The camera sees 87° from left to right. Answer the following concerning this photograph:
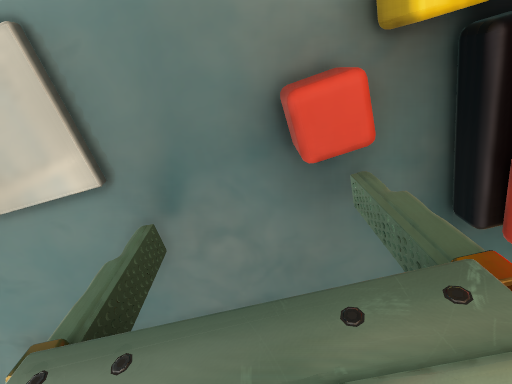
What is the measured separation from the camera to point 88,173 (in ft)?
0.496

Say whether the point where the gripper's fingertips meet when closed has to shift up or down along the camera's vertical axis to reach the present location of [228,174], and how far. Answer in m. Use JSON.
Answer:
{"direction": "up", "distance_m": 0.023}

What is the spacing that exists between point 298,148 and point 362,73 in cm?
4.0

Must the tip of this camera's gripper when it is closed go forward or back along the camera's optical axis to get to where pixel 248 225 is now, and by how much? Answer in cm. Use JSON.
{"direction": "forward", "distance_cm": 2.5}

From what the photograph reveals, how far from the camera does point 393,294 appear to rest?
57 mm

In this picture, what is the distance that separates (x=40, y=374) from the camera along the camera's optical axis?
0.062 meters

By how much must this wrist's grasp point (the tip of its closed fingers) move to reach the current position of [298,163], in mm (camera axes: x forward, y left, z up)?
(8, -27, 30)

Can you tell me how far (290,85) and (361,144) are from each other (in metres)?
0.044

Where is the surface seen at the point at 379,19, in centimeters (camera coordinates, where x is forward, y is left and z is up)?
(12.6, -5.8, 8.0)

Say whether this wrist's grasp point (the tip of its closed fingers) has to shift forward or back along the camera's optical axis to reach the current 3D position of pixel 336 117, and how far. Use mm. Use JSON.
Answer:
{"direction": "back", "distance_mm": 37}

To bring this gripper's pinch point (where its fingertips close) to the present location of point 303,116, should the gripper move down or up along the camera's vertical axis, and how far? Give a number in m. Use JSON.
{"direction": "up", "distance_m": 0.045}

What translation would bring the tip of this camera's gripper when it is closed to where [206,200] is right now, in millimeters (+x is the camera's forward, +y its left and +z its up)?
(17, 30, 7)

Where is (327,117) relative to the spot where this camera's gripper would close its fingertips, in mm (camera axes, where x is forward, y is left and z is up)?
(-37, -32, 45)

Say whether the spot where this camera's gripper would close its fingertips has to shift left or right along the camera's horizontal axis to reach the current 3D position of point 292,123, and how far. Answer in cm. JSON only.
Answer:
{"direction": "right", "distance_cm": 1.8}

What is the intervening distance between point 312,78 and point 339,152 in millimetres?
37

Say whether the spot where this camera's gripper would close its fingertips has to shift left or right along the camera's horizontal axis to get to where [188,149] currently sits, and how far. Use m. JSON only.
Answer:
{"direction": "left", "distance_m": 0.037}

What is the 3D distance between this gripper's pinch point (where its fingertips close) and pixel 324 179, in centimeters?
5.0

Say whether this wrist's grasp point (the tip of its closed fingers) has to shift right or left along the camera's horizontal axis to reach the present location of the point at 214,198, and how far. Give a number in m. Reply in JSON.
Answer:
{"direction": "left", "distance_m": 0.024}

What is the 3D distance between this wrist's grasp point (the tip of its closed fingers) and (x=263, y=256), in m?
0.049

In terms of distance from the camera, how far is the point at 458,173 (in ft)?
0.515
